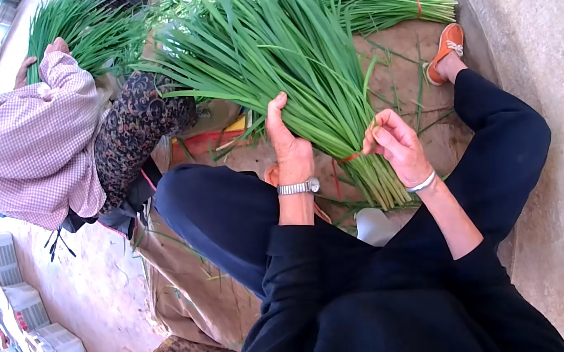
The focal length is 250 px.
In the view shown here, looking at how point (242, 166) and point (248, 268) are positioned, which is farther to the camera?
point (242, 166)

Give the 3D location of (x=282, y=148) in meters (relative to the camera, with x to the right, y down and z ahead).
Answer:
(0.001, -0.041, 0.377)

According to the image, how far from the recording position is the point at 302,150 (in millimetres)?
384

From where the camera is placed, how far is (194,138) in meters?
0.774

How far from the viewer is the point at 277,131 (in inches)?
14.78

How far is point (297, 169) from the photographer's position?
14.74 inches

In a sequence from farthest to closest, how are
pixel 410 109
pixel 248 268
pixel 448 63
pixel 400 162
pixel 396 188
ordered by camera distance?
pixel 410 109
pixel 448 63
pixel 396 188
pixel 248 268
pixel 400 162

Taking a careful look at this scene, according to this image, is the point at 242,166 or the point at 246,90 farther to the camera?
the point at 242,166

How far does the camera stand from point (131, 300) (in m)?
0.869

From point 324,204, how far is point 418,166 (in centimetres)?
41.8

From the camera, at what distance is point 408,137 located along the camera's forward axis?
0.320m

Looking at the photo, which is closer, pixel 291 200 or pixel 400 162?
pixel 400 162

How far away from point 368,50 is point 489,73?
1.294 feet

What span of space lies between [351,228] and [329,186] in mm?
137

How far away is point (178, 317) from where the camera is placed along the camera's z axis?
28.31 inches

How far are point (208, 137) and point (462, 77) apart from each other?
2.466 ft

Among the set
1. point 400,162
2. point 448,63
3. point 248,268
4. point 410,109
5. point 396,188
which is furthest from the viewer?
point 410,109

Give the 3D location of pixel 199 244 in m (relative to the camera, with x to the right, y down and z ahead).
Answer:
(-0.123, 0.101, 0.350)

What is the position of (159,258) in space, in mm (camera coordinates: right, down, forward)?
(-433, 289, 779)

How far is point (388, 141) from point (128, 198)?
64.3cm

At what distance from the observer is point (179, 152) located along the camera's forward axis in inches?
31.18

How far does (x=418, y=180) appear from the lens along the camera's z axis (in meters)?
0.317

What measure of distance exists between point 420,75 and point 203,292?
974 mm
